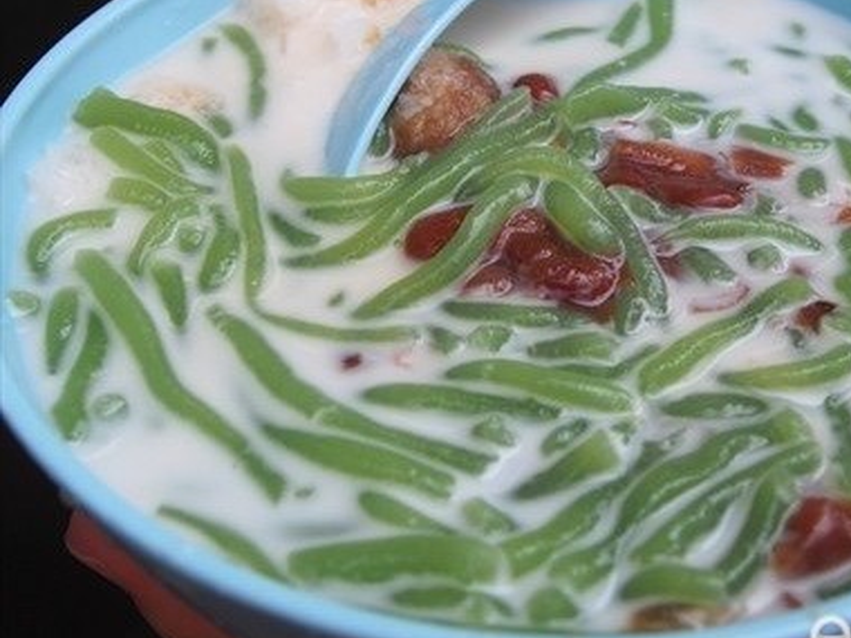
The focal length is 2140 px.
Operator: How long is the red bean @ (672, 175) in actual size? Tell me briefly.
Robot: The maximum extent of the red bean @ (672, 175) is roughly 1.8 cm.
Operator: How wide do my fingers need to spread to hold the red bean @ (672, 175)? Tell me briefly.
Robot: From the image, the width of the red bean @ (672, 175) is estimated at 0.7 cm.
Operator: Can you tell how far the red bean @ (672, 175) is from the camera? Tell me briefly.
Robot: The estimated depth of the red bean @ (672, 175) from the camera is 27.7 cm.
